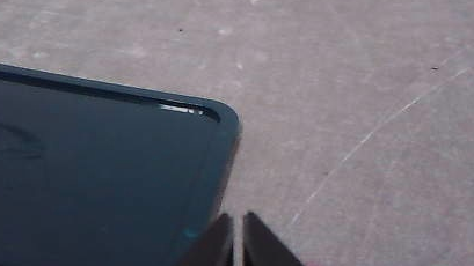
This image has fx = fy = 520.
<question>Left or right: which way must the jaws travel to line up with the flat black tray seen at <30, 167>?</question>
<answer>left</answer>
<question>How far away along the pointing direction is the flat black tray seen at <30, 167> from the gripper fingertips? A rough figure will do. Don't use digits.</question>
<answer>sixteen centimetres</answer>
